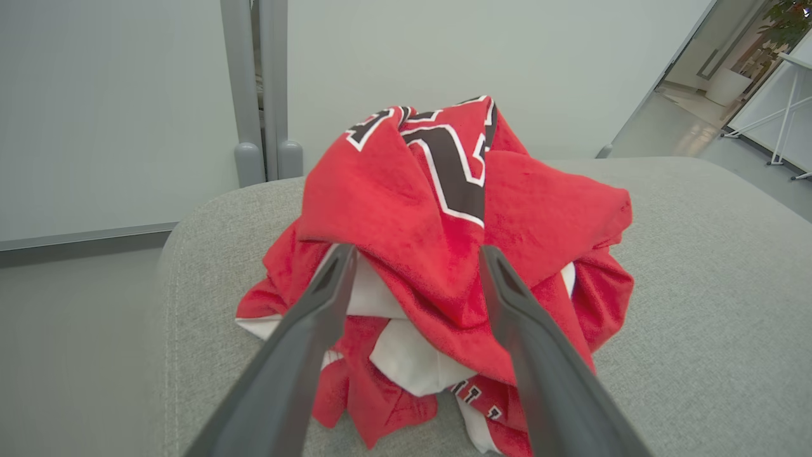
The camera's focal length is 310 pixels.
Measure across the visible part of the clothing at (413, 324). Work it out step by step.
Physical size ≈ 15.6 cm
Endpoints: (351, 416), (530, 157)
Size in pixels = √((530 - 351)² + (416 - 157)²) = 315 px
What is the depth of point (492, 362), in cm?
11.8
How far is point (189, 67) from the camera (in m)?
0.413
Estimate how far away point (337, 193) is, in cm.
12.5
